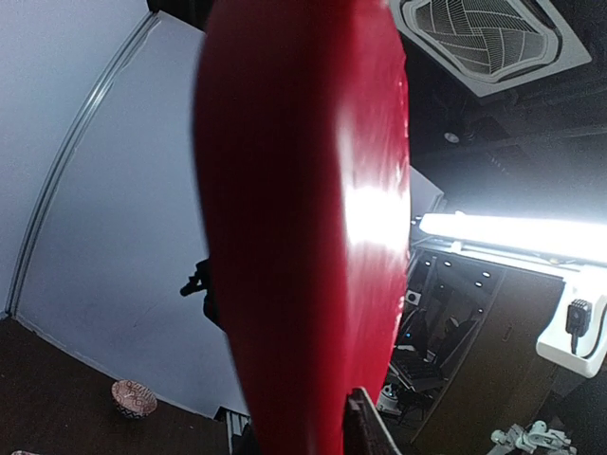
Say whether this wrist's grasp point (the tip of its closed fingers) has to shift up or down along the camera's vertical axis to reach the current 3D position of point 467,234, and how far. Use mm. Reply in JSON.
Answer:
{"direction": "up", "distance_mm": 59}

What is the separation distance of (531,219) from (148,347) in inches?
38.51

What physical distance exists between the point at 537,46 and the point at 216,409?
2.085 m

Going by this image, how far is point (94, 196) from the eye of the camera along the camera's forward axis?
711mm

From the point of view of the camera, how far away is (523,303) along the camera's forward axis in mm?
2789

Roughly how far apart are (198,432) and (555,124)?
2.735m

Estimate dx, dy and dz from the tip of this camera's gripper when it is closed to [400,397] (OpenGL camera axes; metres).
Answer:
(0.463, -0.784, -1.393)

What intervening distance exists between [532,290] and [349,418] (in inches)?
140.47

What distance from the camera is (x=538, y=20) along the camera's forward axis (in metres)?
0.966

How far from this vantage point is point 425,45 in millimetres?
1667

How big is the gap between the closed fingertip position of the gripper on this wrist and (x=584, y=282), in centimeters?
52.4

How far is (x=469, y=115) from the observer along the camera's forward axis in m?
2.478

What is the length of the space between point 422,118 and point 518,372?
2632 millimetres

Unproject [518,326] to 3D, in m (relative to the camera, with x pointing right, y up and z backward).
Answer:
(2.087, -0.901, -2.688)

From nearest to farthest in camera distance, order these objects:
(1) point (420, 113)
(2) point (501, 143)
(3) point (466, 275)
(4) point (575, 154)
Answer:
(4) point (575, 154)
(2) point (501, 143)
(1) point (420, 113)
(3) point (466, 275)

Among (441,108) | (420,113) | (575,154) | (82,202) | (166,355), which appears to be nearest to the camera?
(82,202)

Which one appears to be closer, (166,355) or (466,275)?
(166,355)

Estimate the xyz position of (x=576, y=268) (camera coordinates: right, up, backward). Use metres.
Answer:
(0.445, -0.053, -0.410)

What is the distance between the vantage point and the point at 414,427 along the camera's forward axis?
3163 mm

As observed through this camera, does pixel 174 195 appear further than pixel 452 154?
No

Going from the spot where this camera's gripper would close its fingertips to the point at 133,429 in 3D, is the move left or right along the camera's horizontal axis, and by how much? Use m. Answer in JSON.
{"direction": "left", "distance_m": 0.410}

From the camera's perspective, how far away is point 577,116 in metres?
1.550

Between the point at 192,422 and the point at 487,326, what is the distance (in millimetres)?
3299

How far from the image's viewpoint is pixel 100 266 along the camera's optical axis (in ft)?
2.394

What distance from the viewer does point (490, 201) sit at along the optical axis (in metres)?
3.442

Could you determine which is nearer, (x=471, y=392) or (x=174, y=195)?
(x=174, y=195)

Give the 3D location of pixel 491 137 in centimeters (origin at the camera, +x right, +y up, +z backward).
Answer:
(165.4, 91.4, -252.8)
